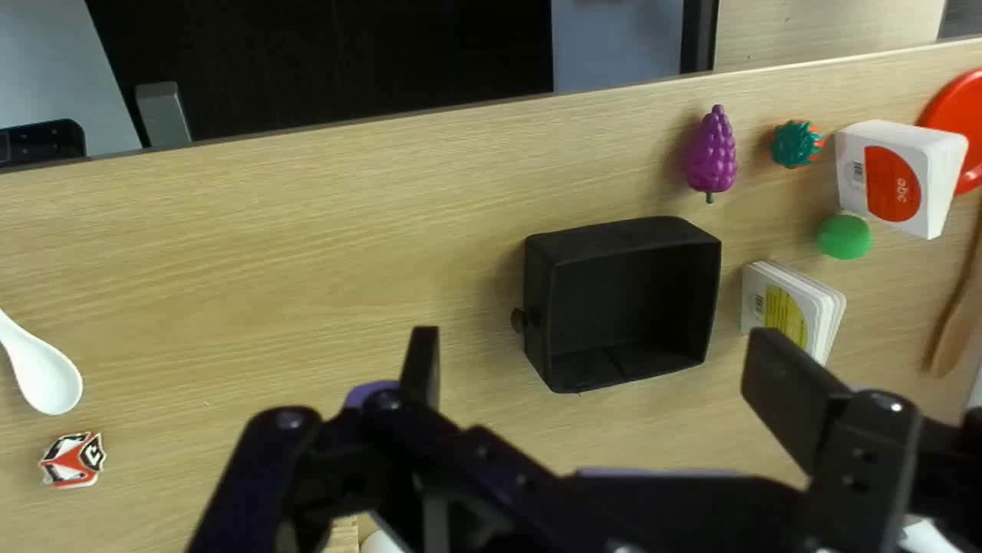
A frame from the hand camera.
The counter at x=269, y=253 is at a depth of 19 inches.
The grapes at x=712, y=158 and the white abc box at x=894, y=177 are 7 inches apart.
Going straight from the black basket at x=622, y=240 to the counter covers 12 inches.
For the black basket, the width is 8 inches.
